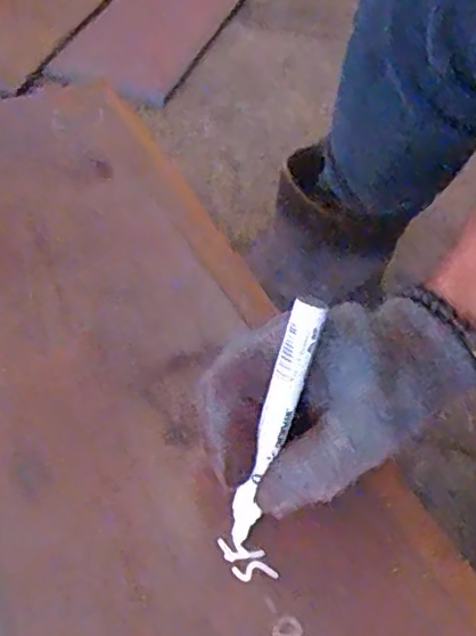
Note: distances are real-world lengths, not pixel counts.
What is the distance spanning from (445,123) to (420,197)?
0.288ft

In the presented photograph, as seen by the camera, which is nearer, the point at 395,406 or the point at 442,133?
the point at 395,406

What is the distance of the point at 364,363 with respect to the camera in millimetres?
309

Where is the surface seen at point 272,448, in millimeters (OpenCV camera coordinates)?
(16, 61, 302)

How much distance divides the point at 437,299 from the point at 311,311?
0.08m

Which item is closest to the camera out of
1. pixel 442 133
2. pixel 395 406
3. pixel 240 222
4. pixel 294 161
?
pixel 395 406

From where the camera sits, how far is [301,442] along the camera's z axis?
0.30m

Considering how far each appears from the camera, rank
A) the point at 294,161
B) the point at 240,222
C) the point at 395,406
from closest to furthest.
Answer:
the point at 395,406, the point at 294,161, the point at 240,222

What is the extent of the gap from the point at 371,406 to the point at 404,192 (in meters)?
0.34

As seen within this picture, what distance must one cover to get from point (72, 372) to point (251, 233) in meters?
0.51

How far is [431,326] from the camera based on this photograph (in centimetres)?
32.0

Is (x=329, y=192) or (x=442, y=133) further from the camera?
(x=329, y=192)

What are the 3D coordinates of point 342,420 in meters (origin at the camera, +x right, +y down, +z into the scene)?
(0.048, 0.047, 0.299)

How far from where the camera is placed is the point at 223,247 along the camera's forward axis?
34.44 inches

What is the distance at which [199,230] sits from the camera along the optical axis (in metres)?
0.87

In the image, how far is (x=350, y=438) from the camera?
29.6 centimetres

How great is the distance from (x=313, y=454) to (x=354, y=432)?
21 mm

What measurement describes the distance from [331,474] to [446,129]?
34.5 cm

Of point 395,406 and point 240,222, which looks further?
point 240,222

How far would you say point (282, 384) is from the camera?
29.4cm

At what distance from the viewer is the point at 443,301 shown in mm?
327

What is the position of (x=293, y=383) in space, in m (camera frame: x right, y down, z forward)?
(0.025, 0.030, 0.292)

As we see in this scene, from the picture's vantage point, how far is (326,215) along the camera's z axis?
0.65m
